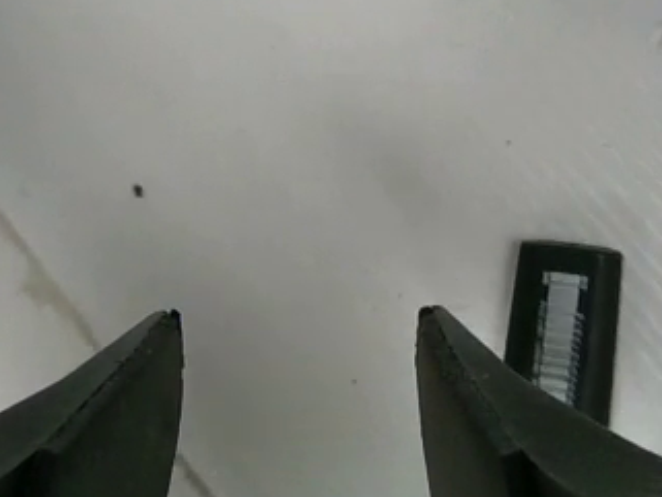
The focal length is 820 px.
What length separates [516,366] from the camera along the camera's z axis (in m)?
0.197

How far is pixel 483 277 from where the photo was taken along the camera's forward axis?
0.208 m

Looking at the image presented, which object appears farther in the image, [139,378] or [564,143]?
[564,143]

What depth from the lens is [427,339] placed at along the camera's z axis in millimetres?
131

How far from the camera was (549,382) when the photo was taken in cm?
19.3

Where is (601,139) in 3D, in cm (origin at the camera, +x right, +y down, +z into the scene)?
(6.4, -2.6, 19.2)

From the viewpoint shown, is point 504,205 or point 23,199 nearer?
point 504,205

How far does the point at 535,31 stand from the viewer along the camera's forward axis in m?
0.195

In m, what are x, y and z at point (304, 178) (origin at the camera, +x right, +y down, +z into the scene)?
(-0.007, -0.019, 0.223)

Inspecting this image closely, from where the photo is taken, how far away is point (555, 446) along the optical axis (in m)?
0.084

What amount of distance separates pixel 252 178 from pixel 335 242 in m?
0.030

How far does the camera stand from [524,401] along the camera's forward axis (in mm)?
98

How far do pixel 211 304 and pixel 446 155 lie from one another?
0.271 feet

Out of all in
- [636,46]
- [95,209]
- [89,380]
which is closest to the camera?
[89,380]

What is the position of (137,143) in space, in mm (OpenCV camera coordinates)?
(-58, -32, 243)

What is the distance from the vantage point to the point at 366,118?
214mm

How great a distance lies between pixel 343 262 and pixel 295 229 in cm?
1.6

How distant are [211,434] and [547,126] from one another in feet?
0.434

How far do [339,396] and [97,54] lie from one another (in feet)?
0.409

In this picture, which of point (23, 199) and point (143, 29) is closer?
point (143, 29)

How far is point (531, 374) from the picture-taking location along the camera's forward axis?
19.5 cm

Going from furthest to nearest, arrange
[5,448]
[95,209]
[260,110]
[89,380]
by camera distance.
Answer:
[95,209] > [260,110] > [89,380] > [5,448]

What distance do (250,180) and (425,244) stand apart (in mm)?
54
